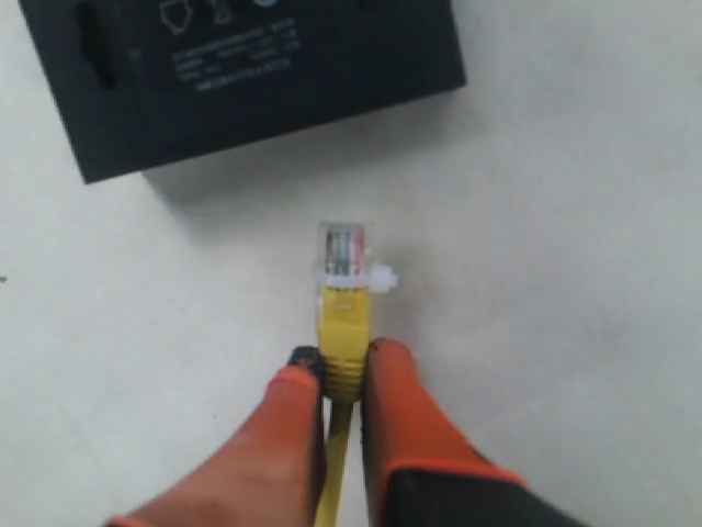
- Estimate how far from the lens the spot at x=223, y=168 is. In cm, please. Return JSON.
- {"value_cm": 13.7}
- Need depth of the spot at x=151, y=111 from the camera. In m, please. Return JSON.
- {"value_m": 0.110}
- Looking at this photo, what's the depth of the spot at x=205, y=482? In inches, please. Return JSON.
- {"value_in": 2.6}
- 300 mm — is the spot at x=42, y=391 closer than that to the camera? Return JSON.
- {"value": true}
